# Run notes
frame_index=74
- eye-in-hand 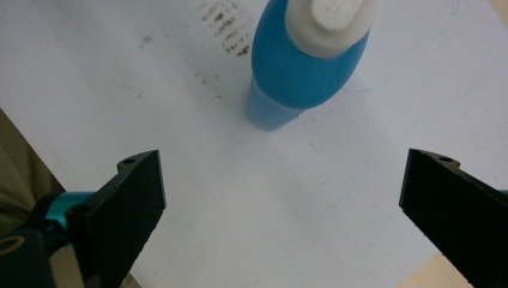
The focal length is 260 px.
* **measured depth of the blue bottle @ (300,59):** 0.11 m
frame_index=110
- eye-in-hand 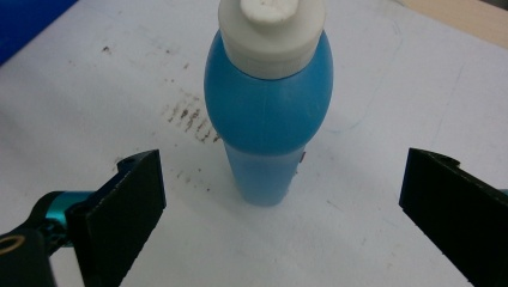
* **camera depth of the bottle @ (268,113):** 0.09 m
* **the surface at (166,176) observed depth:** 0.25 m
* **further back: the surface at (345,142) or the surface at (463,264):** the surface at (345,142)
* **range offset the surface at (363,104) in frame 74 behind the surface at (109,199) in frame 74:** 0.22 m
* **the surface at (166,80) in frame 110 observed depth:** 0.29 m
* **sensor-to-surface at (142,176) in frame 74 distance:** 0.09 m
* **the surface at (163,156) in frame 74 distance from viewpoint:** 0.28 m
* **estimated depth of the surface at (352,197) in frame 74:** 0.29 m
